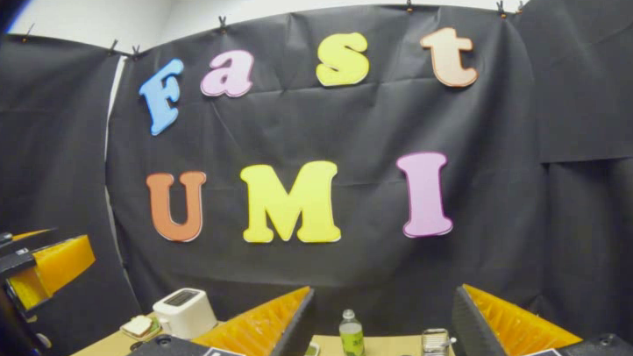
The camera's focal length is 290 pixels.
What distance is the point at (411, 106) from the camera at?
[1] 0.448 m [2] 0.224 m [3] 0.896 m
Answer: 3
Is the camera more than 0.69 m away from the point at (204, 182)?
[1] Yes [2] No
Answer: 1
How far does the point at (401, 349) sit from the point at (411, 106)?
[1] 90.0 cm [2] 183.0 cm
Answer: 1
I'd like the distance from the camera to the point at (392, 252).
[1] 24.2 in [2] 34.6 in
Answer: 2
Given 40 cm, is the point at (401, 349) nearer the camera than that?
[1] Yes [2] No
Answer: 2
